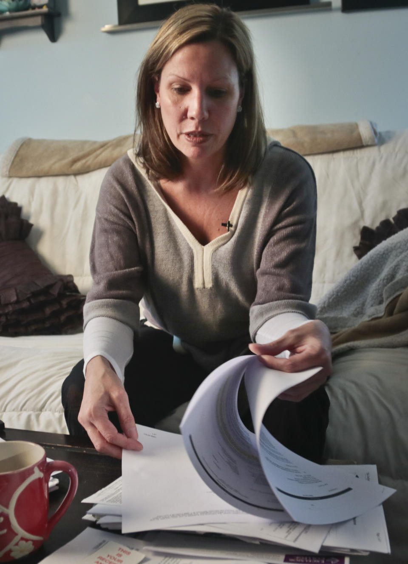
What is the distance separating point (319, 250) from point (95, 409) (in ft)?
4.18

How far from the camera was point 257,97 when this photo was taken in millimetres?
1188

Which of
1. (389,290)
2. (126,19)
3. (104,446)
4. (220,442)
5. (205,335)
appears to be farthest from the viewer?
(126,19)

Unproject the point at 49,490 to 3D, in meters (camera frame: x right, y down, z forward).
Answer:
(-0.18, 0.24, 0.68)

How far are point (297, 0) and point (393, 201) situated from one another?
0.89 metres

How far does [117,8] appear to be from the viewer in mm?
2416

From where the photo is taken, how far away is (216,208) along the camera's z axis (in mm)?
1200

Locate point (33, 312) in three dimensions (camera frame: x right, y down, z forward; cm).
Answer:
(-54, 10, 186)

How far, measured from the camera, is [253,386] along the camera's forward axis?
624 mm

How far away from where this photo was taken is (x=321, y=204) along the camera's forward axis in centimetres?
197

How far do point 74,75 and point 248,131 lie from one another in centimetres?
163

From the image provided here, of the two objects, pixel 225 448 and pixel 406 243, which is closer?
pixel 225 448

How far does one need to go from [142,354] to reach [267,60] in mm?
1554

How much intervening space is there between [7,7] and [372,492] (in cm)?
252

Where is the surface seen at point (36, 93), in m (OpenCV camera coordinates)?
(-0.75, -0.84, 2.62)

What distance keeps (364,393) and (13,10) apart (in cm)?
220

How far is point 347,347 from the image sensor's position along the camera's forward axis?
141 centimetres

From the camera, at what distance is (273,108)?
233 cm

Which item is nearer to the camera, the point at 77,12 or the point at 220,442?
the point at 220,442

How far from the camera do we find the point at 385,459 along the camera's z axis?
1.04 meters

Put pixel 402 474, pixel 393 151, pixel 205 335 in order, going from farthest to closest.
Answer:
1. pixel 393 151
2. pixel 205 335
3. pixel 402 474

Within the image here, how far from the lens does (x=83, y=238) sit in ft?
7.08

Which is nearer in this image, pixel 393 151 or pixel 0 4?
pixel 393 151
